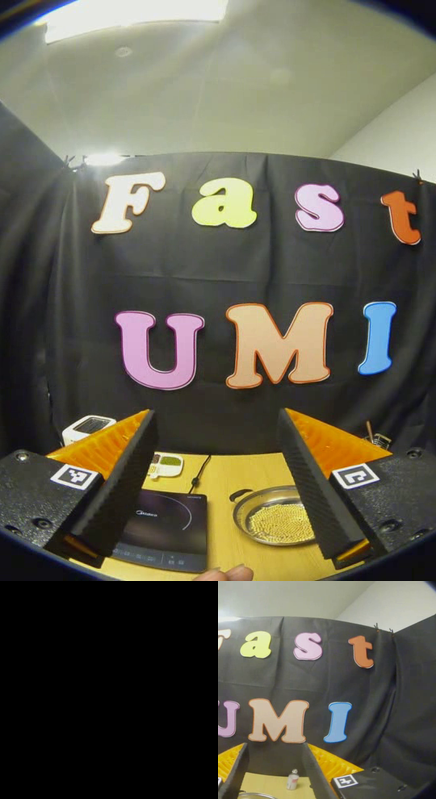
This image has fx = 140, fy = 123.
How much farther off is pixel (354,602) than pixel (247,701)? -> about 51.4 inches
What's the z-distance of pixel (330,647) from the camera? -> about 38.5 inches
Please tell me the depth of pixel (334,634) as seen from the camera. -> about 40.2 inches
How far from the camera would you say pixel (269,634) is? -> about 34.5 inches
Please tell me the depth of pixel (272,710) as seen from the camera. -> about 30.6 inches
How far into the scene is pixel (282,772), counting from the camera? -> about 29.4 inches
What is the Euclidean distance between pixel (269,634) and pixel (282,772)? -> about 46.8 inches
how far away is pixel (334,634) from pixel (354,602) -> about 70.4 inches
